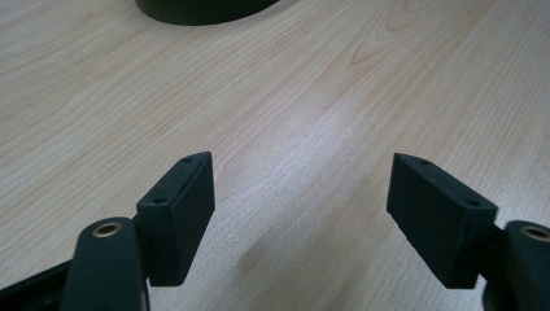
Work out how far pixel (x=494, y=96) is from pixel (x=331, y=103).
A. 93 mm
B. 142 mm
A

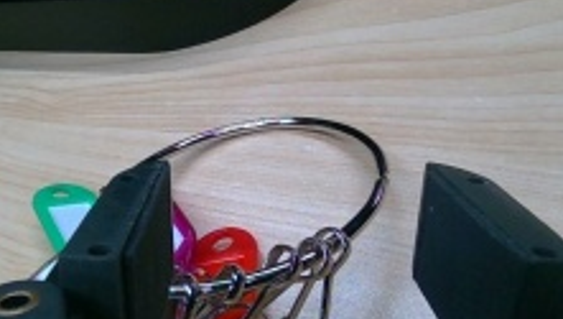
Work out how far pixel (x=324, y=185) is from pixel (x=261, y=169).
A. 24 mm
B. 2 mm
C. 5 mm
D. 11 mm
A

